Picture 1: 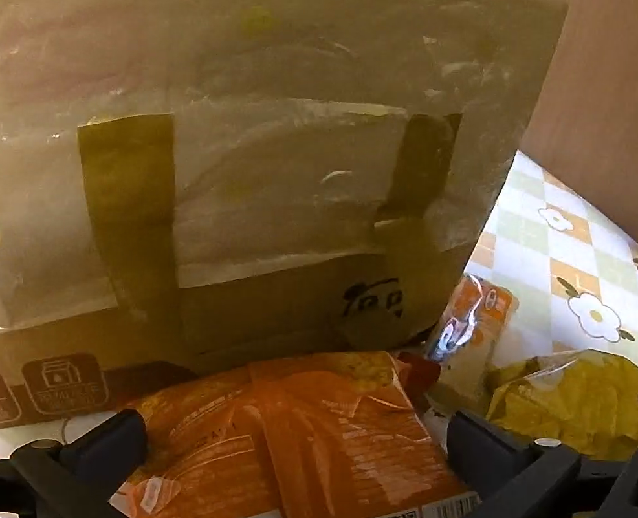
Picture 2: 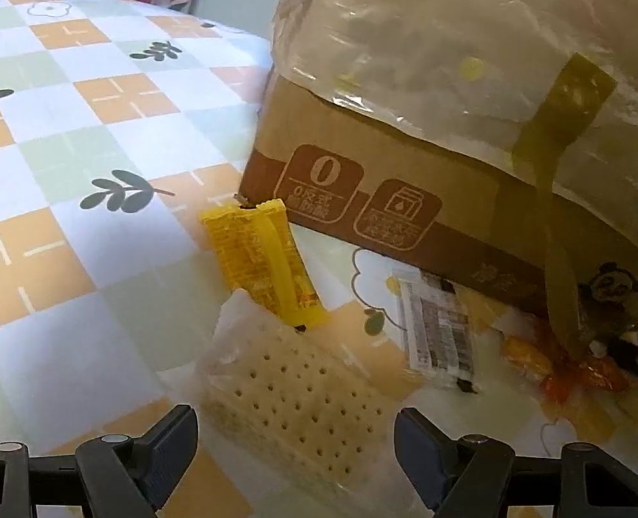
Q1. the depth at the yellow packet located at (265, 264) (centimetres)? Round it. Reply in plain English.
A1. Maybe 22 cm.

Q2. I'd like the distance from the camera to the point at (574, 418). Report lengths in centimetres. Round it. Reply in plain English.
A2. Maybe 25 cm.

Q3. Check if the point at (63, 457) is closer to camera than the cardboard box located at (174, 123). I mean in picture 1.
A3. yes

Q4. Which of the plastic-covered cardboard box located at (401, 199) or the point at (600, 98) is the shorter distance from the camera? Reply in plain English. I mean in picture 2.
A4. Looks like the point at (600, 98).

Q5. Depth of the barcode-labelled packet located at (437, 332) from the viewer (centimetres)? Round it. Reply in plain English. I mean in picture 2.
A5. The depth is 25 cm.

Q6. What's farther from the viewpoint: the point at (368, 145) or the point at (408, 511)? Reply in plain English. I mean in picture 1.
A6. Farther: the point at (368, 145)

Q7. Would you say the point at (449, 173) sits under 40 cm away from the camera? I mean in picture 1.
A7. yes

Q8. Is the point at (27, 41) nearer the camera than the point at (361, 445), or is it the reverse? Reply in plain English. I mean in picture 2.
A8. The point at (361, 445) is in front.

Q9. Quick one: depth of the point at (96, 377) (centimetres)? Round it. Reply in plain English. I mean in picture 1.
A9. I'd say 18 cm.

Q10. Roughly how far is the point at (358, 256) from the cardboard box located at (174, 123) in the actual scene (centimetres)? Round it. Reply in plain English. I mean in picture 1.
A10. Just about 9 cm.

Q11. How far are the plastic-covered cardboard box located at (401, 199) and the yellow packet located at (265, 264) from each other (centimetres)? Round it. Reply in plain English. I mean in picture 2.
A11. Somewhere around 8 cm.

